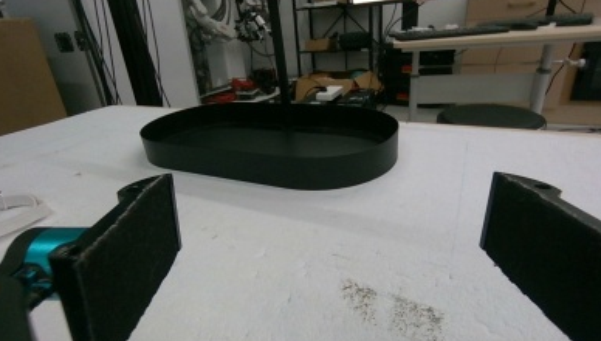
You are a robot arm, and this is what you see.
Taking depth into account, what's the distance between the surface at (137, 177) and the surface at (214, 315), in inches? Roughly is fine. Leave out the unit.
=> 8
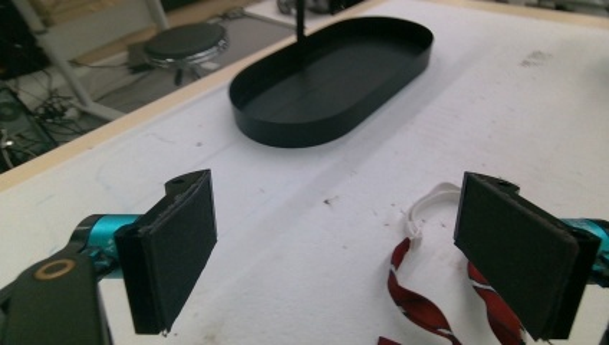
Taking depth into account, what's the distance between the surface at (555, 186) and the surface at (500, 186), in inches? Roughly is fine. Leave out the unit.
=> 8
